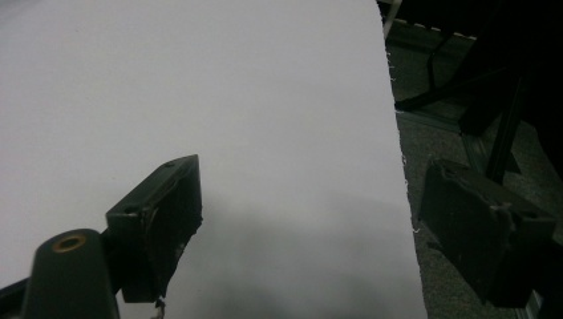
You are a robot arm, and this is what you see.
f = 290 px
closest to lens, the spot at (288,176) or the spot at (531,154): the spot at (288,176)
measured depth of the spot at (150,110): 0.17 m
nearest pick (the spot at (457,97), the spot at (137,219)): the spot at (137,219)
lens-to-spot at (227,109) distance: 0.18 m
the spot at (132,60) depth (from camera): 0.20 m
